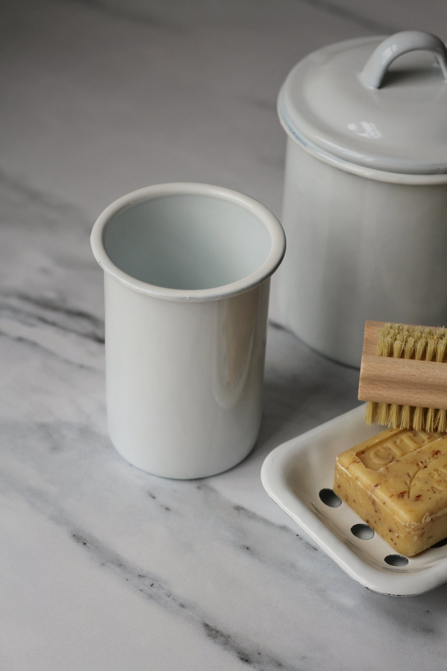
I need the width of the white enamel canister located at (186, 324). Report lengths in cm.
Around 7.8cm.

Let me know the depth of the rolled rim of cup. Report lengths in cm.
Around 60.6cm.

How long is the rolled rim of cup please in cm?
Around 9.1cm.

